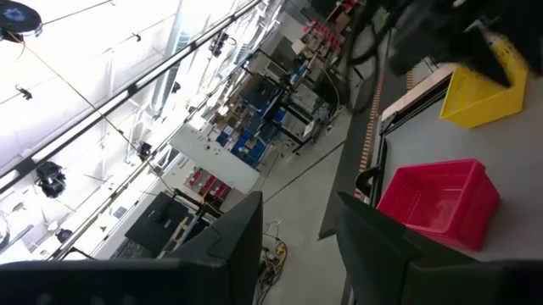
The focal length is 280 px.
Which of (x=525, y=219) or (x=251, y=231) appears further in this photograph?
(x=525, y=219)

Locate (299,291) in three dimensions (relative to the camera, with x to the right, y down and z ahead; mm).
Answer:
(215, 1174, 2346)

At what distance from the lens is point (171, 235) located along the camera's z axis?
305.0 centimetres

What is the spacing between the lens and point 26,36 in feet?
6.860

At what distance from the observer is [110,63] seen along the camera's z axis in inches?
138.14

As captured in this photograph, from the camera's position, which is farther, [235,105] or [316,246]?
[235,105]

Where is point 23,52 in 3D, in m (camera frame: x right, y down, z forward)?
(-2.281, -0.940, 2.477)

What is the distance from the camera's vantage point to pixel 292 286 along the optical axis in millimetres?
2490

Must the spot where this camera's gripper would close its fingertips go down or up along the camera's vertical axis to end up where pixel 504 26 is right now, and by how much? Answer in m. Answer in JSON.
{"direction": "up", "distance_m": 0.129}

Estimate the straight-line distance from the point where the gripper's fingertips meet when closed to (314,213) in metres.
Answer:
2.974

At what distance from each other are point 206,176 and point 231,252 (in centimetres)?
494.2

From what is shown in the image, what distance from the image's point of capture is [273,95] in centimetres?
423.6

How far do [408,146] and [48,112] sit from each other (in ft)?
12.760

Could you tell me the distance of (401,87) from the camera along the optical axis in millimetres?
2801

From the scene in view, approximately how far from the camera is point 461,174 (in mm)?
398

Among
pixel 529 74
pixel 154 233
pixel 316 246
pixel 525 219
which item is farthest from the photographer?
pixel 154 233

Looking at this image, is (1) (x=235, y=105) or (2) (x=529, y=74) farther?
(1) (x=235, y=105)

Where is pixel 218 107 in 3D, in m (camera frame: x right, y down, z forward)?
(-0.979, -0.849, 4.856)

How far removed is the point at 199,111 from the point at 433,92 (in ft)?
14.763

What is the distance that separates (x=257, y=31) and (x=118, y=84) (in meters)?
2.373

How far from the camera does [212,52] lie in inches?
184.53

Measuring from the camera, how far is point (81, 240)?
154.14 inches

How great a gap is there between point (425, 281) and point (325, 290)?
225.8 cm

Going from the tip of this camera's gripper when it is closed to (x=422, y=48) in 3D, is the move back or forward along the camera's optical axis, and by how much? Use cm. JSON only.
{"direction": "forward", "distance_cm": 14.1}

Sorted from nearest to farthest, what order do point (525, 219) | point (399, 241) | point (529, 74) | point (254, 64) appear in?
point (399, 241) < point (525, 219) < point (529, 74) < point (254, 64)

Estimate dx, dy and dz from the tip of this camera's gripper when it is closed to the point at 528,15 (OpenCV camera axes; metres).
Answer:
(0.198, -0.133, 0.114)

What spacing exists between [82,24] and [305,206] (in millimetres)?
3108
